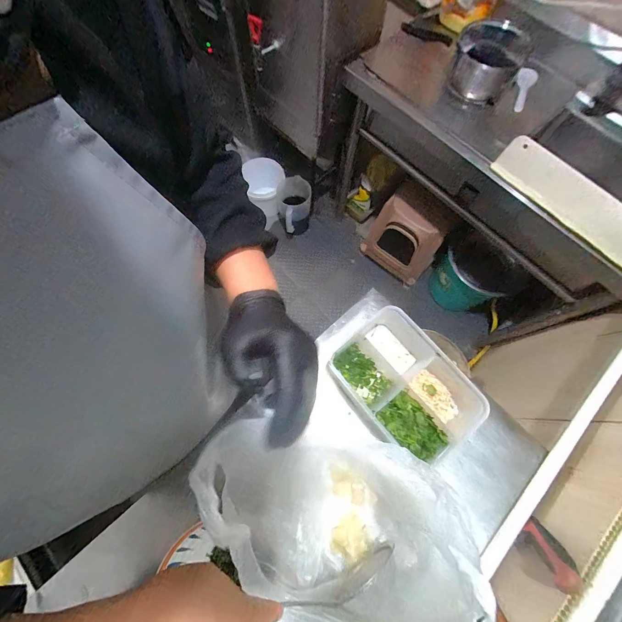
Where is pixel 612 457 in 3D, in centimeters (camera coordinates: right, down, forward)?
(45.6, 22.2, 44.2)

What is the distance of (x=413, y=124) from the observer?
79.5 cm

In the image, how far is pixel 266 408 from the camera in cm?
23.2

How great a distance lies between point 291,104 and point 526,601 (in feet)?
4.221

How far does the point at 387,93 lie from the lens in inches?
32.17

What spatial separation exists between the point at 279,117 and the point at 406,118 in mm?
517

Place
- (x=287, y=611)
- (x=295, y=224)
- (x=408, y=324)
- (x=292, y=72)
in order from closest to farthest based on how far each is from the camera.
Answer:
(x=287, y=611) < (x=408, y=324) < (x=292, y=72) < (x=295, y=224)

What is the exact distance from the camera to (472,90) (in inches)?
29.45

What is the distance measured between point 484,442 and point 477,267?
0.751m

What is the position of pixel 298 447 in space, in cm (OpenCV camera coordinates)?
(-1.6, 17.5, 37.7)

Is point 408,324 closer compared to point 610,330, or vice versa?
point 408,324

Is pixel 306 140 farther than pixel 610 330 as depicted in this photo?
Yes

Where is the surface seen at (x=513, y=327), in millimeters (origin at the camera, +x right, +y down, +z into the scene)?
(779, 63, 1125)

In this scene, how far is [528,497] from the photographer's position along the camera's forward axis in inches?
18.44

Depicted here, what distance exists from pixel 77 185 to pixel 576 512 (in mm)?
665

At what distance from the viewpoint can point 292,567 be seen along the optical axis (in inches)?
13.78

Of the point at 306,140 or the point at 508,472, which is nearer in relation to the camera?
the point at 508,472

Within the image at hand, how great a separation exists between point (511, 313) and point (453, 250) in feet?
1.130

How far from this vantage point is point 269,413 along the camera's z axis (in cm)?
23.2

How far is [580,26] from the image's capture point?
2.241ft

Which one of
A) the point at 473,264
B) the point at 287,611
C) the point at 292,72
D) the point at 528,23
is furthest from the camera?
the point at 473,264

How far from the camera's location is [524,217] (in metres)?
0.787

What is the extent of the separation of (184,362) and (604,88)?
113.9cm
